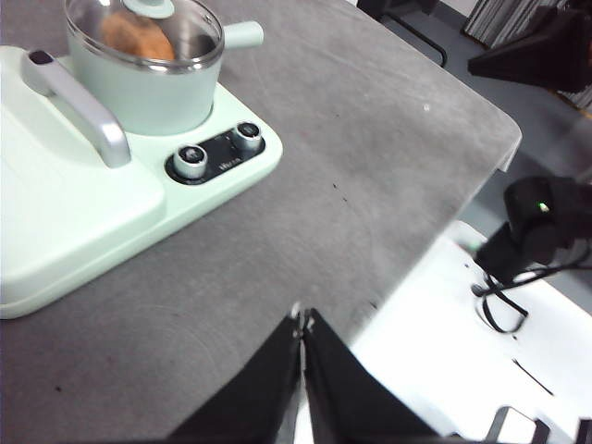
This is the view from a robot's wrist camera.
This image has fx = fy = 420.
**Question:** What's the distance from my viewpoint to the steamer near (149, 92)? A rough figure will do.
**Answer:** approx. 42 centimetres

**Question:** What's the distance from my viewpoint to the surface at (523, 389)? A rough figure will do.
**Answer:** approx. 48 centimetres

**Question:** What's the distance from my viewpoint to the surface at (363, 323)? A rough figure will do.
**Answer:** approx. 47 centimetres

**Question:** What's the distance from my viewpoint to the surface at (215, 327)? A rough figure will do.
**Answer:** approx. 42 centimetres

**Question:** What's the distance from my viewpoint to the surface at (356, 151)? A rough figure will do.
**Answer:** approx. 66 centimetres

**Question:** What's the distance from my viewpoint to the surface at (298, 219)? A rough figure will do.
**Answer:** approx. 54 centimetres

